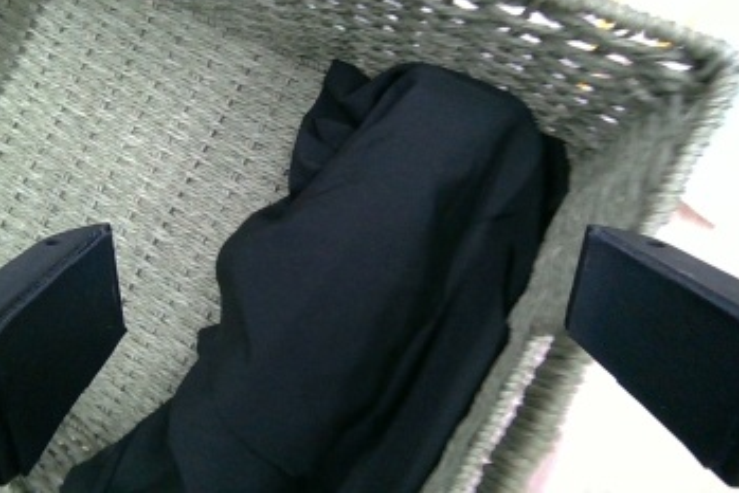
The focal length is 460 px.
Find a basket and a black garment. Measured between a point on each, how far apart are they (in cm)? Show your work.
Basket: at (75, 106), depth ~ 29.0 cm
Black garment: at (375, 269), depth ~ 18.0 cm
Difference in the image plane ~ 20.0 cm
Depth difference = 29.0 - 18.0 = 11.0 cm
Straight-line distance = sqrt(difference in the image plane**2 + depth difference**2) = sqrt(20.0**2 + 11.0**2) = 22.8 cm
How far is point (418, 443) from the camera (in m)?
0.188
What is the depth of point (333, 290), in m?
0.182
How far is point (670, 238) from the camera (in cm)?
23.7
